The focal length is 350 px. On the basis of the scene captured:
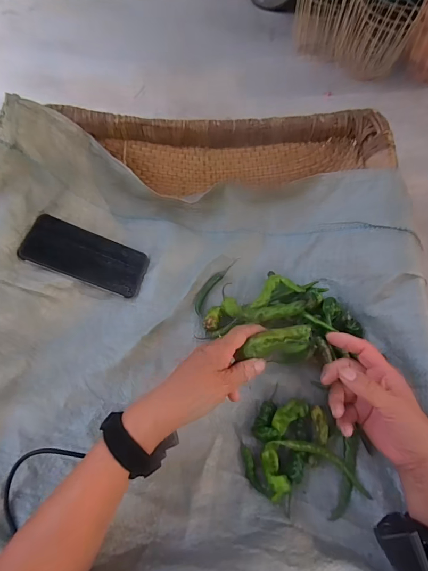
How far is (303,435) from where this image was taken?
42.8cm

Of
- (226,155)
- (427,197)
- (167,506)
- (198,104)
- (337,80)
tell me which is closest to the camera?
(167,506)

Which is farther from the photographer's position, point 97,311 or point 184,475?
point 97,311

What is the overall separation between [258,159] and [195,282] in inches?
9.68

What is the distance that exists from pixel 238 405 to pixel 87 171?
1.432 feet

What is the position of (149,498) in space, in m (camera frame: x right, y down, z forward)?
(-0.069, 0.228, 0.376)

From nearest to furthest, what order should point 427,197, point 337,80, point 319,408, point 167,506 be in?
point 167,506, point 319,408, point 427,197, point 337,80

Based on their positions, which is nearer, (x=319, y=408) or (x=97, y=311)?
(x=319, y=408)

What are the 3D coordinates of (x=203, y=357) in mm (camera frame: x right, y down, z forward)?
(-11, 73, 353)

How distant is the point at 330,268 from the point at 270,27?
2.326 meters

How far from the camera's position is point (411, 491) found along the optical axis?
348mm

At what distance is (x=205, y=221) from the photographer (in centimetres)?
60.5

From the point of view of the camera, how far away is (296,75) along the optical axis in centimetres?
197.7

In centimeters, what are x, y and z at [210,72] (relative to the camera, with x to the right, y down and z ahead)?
(-1.8, -98.5, 162.5)

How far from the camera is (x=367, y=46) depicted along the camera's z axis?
177.8cm

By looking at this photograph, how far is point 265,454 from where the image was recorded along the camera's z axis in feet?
1.360

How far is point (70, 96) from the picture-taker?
1.797 meters

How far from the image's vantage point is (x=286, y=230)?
0.574 m

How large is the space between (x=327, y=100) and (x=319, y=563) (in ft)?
6.137

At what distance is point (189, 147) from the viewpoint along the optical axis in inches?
23.12

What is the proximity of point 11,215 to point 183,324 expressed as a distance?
28.5 cm

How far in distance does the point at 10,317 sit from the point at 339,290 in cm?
45.0

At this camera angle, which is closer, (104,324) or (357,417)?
(357,417)
